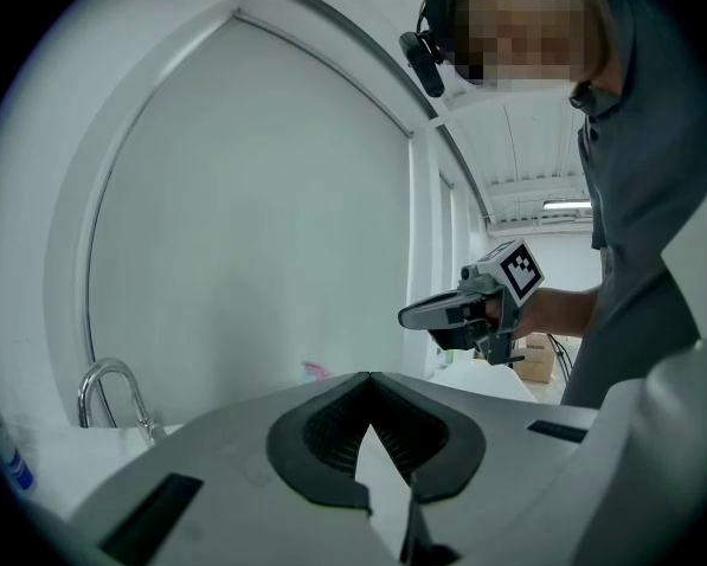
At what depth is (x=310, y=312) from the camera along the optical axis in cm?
73.6

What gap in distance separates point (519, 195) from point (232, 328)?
12.613 ft

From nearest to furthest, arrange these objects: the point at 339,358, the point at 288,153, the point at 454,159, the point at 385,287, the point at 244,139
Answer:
the point at 244,139 → the point at 288,153 → the point at 339,358 → the point at 385,287 → the point at 454,159

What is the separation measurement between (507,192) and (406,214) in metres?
2.200

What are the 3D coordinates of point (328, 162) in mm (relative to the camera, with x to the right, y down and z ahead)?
(-126, -581, 774)

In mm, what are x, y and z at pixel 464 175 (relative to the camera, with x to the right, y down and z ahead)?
(1412, -1401, 1869)

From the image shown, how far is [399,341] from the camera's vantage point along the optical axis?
119.7 centimetres

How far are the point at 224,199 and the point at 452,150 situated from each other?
7.251 feet

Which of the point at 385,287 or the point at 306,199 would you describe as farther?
the point at 385,287

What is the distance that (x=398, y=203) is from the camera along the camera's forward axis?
117.3 cm

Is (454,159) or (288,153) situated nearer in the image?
(288,153)

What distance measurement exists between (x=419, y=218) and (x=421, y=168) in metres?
0.434

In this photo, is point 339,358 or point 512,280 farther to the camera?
point 339,358

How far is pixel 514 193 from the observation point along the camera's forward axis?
6.270ft

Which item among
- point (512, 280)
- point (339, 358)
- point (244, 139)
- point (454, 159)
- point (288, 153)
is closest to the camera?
point (512, 280)

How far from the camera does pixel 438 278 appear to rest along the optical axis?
122.3cm

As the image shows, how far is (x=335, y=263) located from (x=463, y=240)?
1769 mm

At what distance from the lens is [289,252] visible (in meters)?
0.671

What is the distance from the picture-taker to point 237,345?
0.541 meters

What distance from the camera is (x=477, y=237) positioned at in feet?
7.897

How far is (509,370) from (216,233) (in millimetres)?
2099

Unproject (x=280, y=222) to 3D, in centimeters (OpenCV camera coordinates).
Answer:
(-27.9, -23.1, 64.1)

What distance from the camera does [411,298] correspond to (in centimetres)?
122.9
